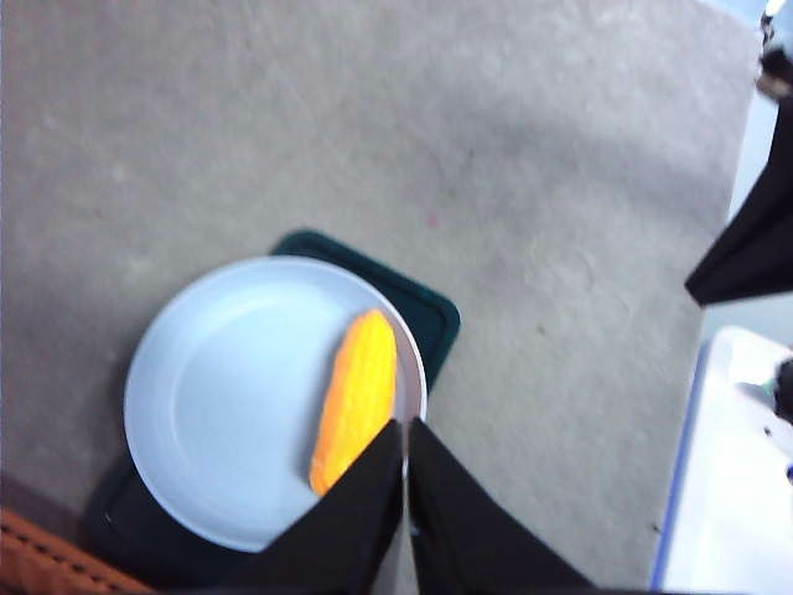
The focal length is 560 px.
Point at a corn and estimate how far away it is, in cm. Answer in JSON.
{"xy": [359, 399], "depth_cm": 38.3}
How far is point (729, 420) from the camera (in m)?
0.457
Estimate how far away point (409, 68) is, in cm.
59.2
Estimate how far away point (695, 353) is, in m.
0.483
